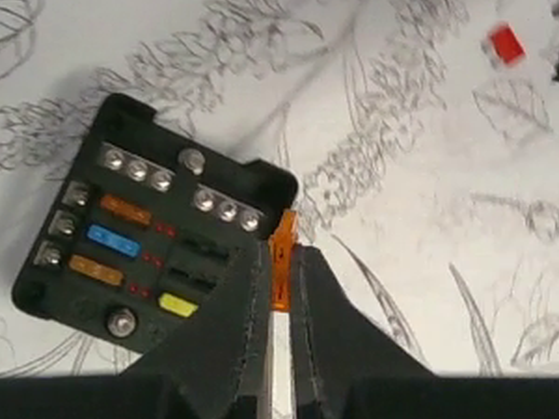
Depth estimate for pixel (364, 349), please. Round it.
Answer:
0.09 metres
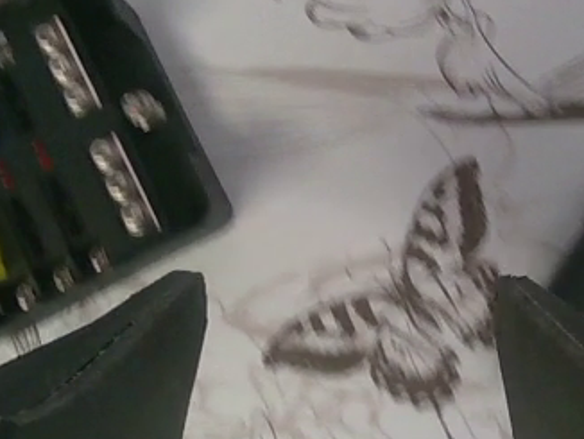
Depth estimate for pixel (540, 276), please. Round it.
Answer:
0.22 metres
